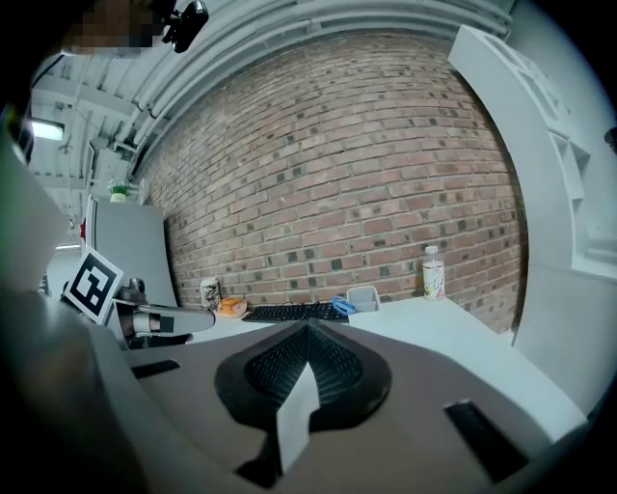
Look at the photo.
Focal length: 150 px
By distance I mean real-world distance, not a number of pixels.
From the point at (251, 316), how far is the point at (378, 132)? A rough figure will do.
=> ~93 cm.
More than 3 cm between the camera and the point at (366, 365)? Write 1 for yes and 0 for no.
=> 1
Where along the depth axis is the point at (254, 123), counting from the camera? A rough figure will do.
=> ~62 cm.
